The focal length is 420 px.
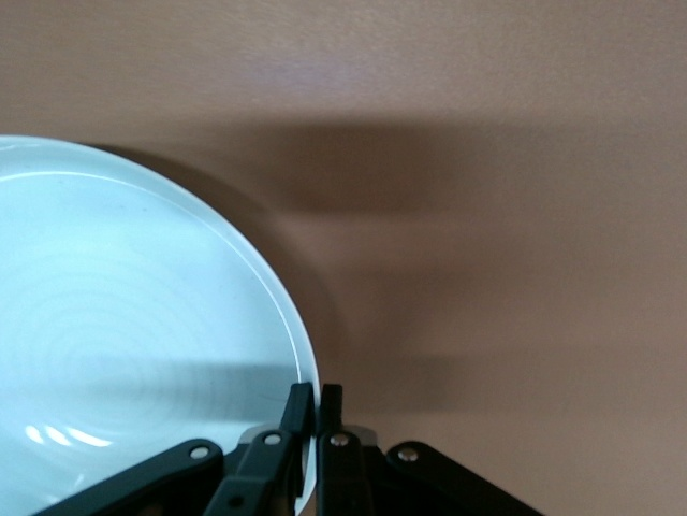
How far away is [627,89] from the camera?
131 millimetres

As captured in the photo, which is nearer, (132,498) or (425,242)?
(132,498)

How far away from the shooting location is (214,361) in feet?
0.519

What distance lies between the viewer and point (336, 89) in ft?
0.433

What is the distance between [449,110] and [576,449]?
157mm

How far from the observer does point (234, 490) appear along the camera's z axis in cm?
9.1

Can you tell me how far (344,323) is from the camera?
16.1 cm

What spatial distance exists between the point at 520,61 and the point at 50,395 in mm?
208

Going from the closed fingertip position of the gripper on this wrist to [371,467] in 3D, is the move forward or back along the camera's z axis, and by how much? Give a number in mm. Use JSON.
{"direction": "back", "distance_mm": 51}

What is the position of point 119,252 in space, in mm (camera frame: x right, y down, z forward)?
(-79, -3, 145)

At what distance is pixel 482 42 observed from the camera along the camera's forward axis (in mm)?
127

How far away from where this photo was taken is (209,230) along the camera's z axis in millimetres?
143

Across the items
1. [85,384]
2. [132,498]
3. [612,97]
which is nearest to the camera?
[132,498]

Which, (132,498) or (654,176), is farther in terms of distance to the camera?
(654,176)

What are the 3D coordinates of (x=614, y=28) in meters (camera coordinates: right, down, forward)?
(0.082, -0.070, 0.125)

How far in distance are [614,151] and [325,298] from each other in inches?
4.41

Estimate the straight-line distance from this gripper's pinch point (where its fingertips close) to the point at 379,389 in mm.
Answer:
27

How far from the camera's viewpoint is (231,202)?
145mm

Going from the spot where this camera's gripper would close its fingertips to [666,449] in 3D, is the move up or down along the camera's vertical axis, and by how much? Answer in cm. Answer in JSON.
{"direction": "down", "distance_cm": 2.4}

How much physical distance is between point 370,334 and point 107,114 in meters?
0.120

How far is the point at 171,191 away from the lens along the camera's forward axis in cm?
13.6

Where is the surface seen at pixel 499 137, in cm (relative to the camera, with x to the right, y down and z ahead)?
(5.1, -4.1, 13.7)

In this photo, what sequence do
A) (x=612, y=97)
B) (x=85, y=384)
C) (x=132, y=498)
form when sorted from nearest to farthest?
(x=132, y=498) → (x=612, y=97) → (x=85, y=384)

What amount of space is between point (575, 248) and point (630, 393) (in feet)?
0.240

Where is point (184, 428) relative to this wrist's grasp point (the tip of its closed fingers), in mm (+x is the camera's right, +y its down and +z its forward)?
(-54, 8, 2)

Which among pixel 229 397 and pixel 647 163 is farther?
pixel 229 397
